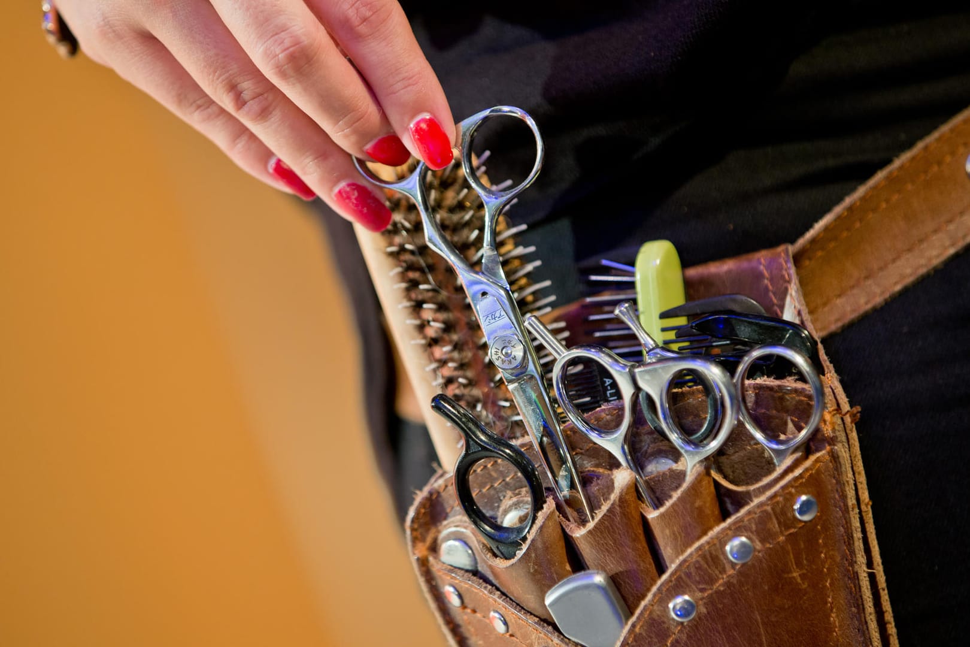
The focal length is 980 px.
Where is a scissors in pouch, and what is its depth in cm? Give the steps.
Position in the image: (500, 304)
Edge pixels: (459, 126), (575, 519)
Apparent size = sqrt((575 - 459)^2 + (519 - 126)^2) = 410 px
Actual size ≈ 14.6 cm
Depth = focal length * actual size / apparent size = 980 * 14.6 / 410 = 34.9 cm
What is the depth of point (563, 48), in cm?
40.9
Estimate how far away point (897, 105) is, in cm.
38.4
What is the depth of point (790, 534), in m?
0.318
